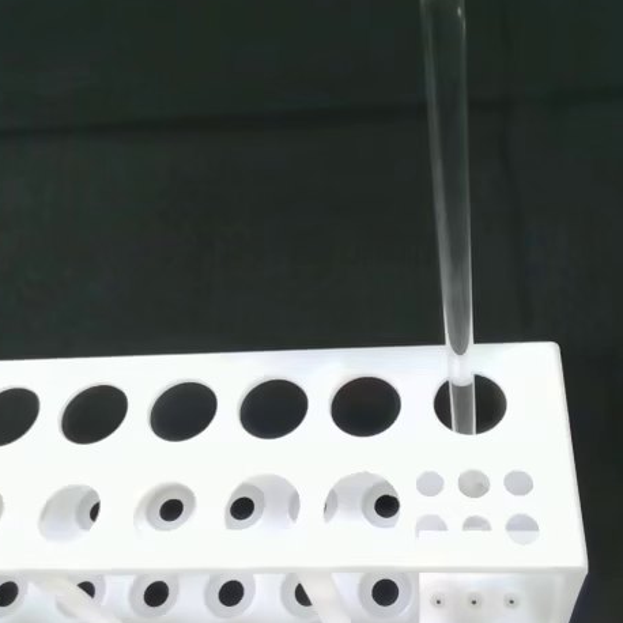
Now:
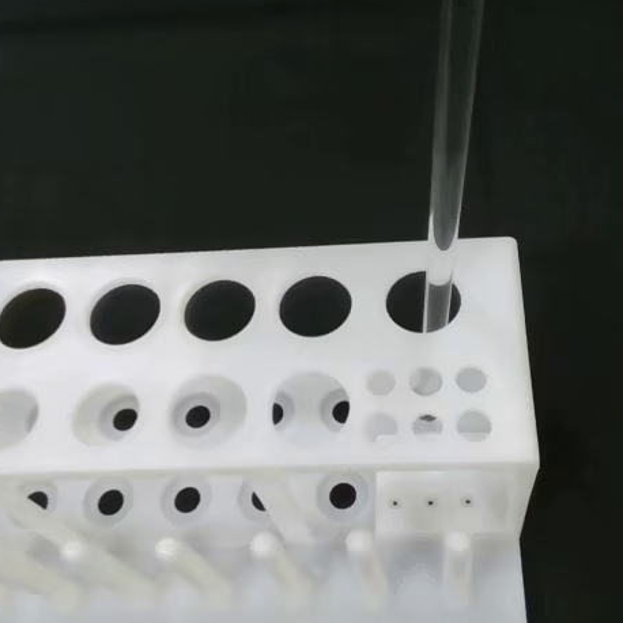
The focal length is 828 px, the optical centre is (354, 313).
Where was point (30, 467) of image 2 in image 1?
[92, 559]
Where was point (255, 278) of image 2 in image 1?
[307, 377]
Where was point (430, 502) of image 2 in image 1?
[473, 601]
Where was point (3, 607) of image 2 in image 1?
out of view
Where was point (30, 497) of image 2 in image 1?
[80, 586]
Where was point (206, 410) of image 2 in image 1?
[250, 501]
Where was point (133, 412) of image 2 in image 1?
[180, 504]
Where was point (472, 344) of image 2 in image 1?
[518, 447]
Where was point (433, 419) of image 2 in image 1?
[481, 522]
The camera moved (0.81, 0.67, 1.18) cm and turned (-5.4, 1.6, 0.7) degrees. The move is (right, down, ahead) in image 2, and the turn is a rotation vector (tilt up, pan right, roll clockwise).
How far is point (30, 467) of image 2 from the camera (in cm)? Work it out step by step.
Match in image 1: (92, 559)
Lens distortion: small
With the camera's turn undone = (92, 559) rotated by (5.4, -1.6, -0.7) degrees = (75, 481)
Parallax in x = 75 - 30 = 45 px
Pixels from centre = 75 - 354 = -279 px
Depth = (focal length * move right - pixels from centre * move ahead) / parallax = (828 * 0.81 - (-279) * 1.18) / 45 = (670.68 - (-329.22)) / 45 = 999.9 / 45 = 22.2 cm
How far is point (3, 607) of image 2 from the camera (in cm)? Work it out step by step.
Match in image 1: out of view, so can't triangulate
Estimated depth: about 29.1 cm
